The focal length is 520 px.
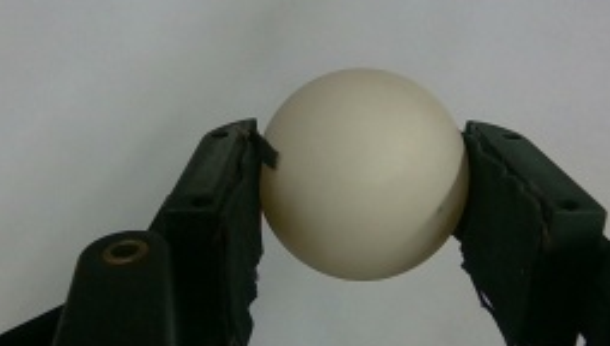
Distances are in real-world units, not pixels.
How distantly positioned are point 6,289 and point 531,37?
27.2 cm

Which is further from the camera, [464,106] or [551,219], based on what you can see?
[464,106]

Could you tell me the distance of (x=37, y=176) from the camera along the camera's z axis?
0.238m

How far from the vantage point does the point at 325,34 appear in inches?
10.06

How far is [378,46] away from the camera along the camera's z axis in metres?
0.254

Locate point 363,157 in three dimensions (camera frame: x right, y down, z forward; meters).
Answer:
(0.009, -0.002, 0.079)

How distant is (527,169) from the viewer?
0.074 metres

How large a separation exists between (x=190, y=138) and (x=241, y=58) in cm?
4.6

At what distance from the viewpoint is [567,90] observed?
250 mm

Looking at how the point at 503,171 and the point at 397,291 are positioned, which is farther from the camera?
the point at 397,291

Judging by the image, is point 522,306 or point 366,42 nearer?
point 522,306

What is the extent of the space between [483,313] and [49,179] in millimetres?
202

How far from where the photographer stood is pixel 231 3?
0.259 m

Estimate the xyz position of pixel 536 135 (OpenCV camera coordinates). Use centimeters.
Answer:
(11.0, -1.8, 24.5)

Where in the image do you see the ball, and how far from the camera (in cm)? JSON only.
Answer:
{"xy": [363, 174], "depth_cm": 8.0}

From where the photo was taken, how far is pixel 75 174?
238mm

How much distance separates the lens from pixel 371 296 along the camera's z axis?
0.745 feet
